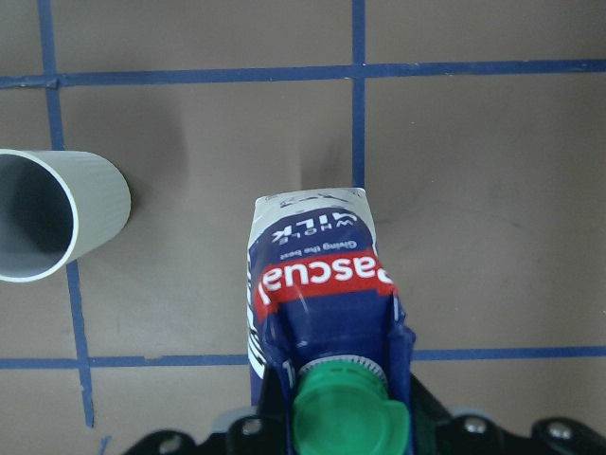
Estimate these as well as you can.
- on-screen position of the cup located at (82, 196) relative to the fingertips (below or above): above
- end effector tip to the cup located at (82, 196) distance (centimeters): 20.8
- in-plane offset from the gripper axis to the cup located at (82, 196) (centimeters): 15.3 to the left, 6.4 up
